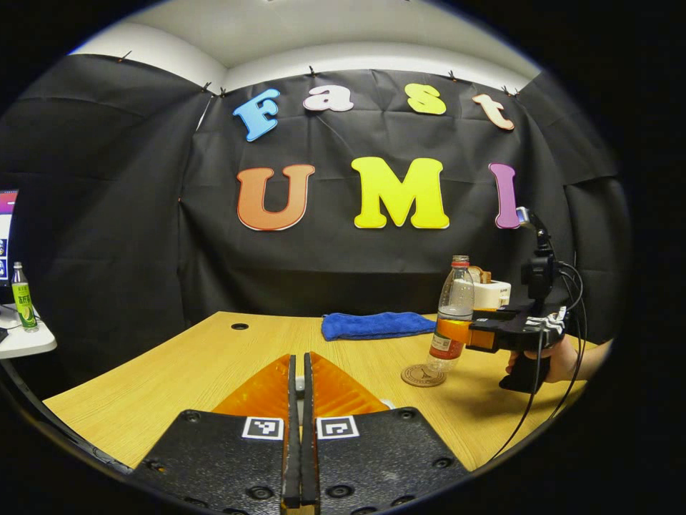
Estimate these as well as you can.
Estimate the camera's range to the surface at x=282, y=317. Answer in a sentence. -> Measured from the camera, the surface at x=282, y=317 is 70.4 centimeters away.
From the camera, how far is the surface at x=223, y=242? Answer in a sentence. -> Along the camera's viewing axis, the surface at x=223, y=242 is 75.1 centimeters out.
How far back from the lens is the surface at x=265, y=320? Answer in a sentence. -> Relative to the camera, the surface at x=265, y=320 sits at a depth of 65.9 centimeters.
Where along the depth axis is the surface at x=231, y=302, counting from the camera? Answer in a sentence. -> The surface at x=231, y=302 has a depth from the camera of 77.1 centimeters.
